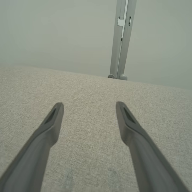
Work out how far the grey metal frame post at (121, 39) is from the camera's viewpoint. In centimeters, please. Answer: around 60.6 centimeters
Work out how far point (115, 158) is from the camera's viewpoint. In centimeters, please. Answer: around 16.1 centimeters
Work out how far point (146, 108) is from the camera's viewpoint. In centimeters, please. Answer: around 24.8 centimeters
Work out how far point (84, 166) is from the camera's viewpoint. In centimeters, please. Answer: around 15.0 centimeters
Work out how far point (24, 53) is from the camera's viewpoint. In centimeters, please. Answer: around 74.9 centimeters
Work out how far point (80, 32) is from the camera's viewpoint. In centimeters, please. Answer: around 62.0 centimeters
